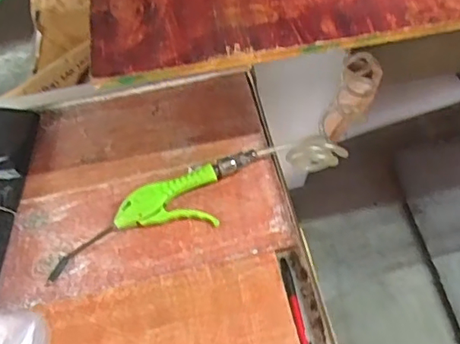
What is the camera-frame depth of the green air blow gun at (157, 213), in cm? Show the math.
Opposite edges: (47, 281), (258, 153)
Real size parallel to the image plane ≈ 29.5 cm
Size in pixels = sqrt((258 - 47)^2 + (281 - 153)^2) = 247 px
Focal length ≈ 540 px
Depth = focal length * real size / size in pixels = 540 * 29.5 / 247 = 64.5 cm
